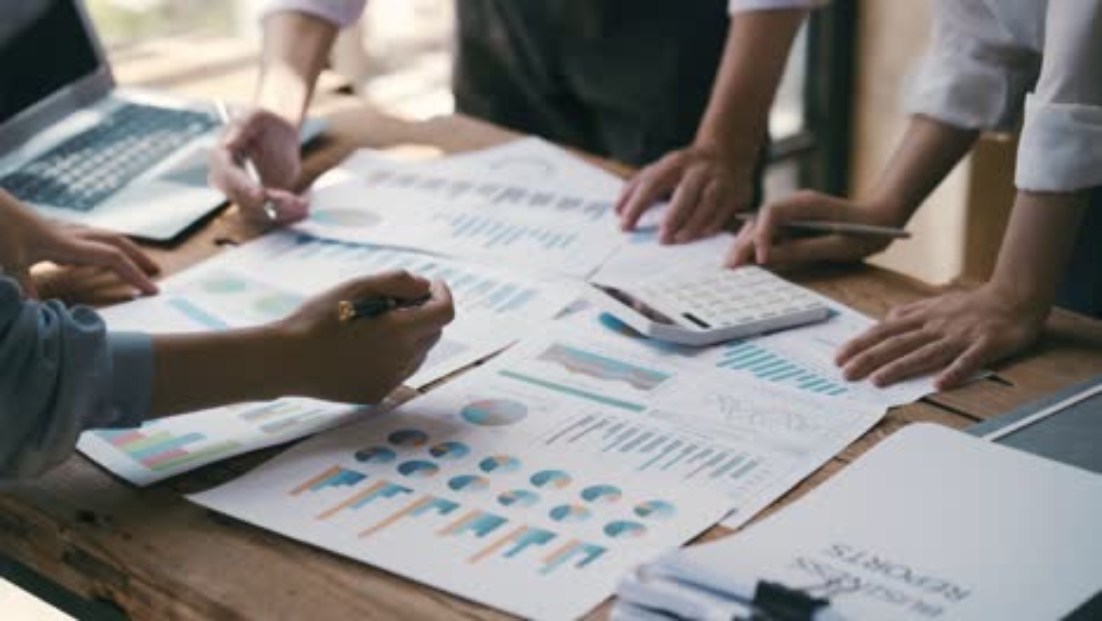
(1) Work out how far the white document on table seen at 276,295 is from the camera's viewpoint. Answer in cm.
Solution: 179.1 cm or so.
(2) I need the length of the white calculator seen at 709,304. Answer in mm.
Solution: I make the white calculator seen at 709,304 about 176 mm.
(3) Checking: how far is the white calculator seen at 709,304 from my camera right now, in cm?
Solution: Its depth is about 169.6 cm.
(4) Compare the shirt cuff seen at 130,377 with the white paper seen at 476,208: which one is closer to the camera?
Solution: The closer one is the shirt cuff.
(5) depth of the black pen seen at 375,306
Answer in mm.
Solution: That's 1583 mm.
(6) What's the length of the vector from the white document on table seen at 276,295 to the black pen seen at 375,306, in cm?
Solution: Roughly 22.9 cm.
